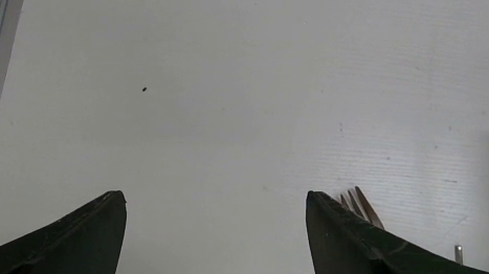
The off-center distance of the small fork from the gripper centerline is 10.8 cm to the right.
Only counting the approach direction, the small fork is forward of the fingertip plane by 9.7 cm.
